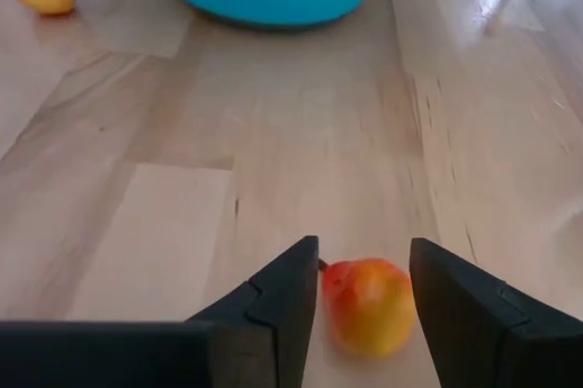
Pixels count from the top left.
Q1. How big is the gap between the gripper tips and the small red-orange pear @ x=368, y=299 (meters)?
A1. 0.015 m

